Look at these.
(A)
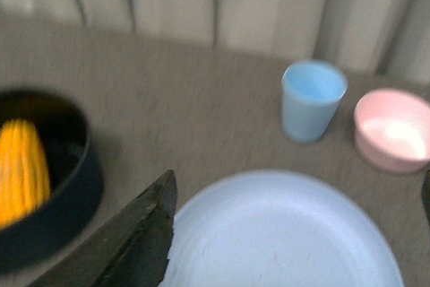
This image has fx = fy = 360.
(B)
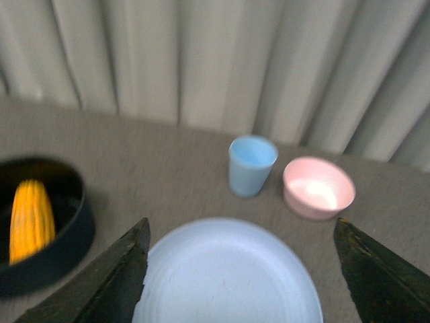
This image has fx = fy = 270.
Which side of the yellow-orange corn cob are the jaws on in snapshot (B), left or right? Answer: right
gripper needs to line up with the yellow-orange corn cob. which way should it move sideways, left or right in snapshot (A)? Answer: left
